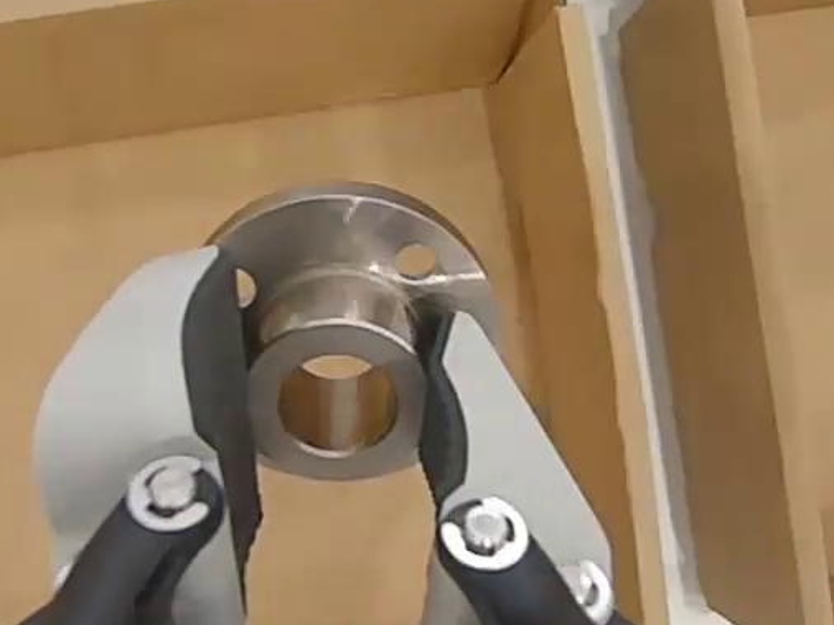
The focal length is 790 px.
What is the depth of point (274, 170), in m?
0.273
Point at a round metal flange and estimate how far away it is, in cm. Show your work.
Location: (345, 269)
Edge pixels: (334, 184), (397, 469)
Apparent size = √((397 − 334)² + (469 − 184)²) = 292 px
Real size ≈ 5.1 cm
Distance from the camera = focal length × real size ÷ apparent size = 790 × 5.1 ÷ 292 = 13.8 cm
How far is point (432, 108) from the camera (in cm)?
27.2
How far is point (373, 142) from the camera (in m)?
0.272
